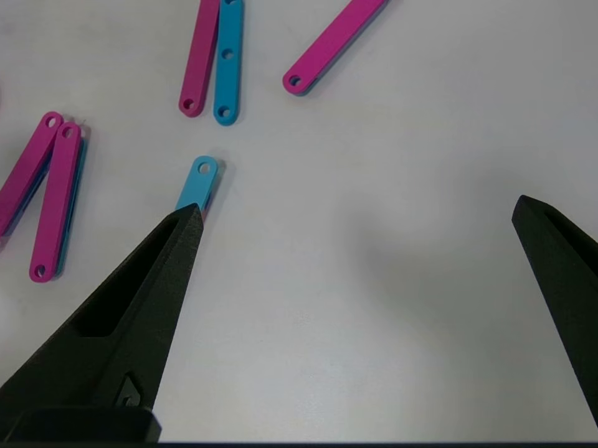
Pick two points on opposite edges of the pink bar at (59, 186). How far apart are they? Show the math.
Actual size ≈ 12.9 cm
Edge pixels: (40, 282), (72, 122)
Size in the image = sqrt((72 - 40)^2 + (282 - 122)^2) = 163 px
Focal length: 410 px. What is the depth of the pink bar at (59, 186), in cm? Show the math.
Depth = focal length * actual size / size in the image = 410 * 12.9 / 163 = 32.4 cm
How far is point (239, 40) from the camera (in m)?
0.33
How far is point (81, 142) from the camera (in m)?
0.34
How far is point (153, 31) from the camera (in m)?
0.35
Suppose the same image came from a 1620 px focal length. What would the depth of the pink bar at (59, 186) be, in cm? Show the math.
Depth = focal length * actual size / size in the image = 1620 * 12.9 / 163 = 128.2 cm
